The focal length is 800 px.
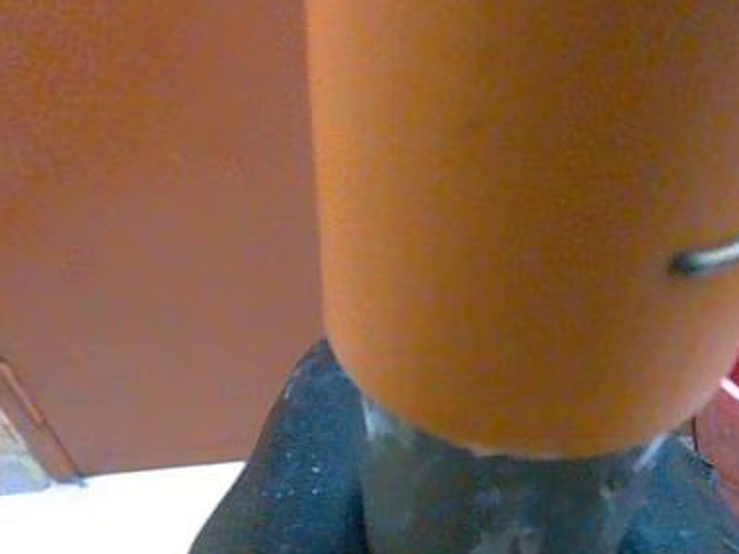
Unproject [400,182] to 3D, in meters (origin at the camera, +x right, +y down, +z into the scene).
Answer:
(0.002, -0.005, 0.048)

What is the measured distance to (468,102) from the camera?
0.04m

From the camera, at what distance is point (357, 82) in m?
0.05

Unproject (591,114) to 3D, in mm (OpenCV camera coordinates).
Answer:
(11, -8, 41)

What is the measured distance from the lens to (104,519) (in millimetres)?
1008

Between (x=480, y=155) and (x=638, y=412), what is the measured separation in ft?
0.07

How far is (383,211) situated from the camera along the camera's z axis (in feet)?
0.16

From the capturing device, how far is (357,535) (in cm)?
6.0

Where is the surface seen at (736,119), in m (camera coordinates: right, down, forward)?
(0.019, -0.008, 0.041)

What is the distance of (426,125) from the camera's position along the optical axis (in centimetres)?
4.5

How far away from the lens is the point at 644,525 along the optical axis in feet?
0.20

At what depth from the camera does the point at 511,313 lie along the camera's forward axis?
49mm

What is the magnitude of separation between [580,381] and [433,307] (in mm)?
11

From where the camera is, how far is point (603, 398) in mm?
52

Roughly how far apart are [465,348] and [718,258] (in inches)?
0.64

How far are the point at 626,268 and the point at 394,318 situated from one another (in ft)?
0.05
